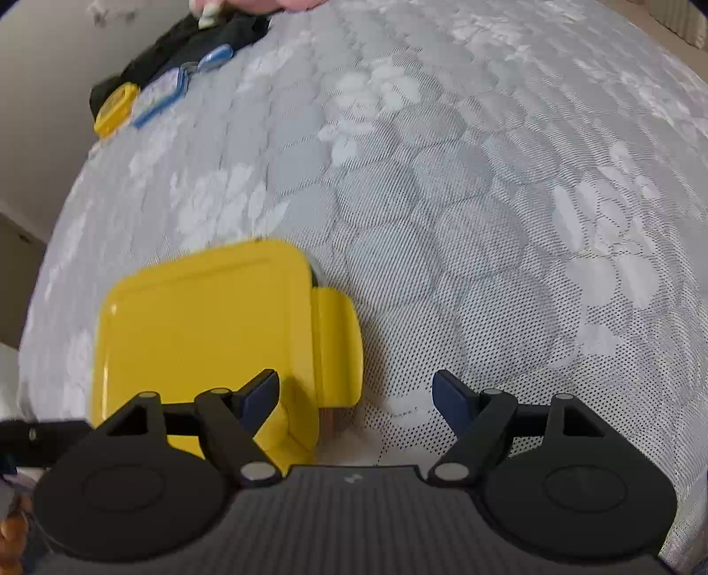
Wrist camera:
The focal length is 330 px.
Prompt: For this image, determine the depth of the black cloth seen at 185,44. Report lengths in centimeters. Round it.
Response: 56 centimeters, roughly.

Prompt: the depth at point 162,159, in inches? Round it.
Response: About 17 inches from the camera.

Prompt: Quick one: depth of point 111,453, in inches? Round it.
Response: Approximately 2 inches.

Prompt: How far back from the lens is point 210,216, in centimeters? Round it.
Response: Around 33 centimeters.

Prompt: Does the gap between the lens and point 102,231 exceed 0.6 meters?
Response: no

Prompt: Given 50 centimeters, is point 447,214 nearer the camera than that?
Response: yes

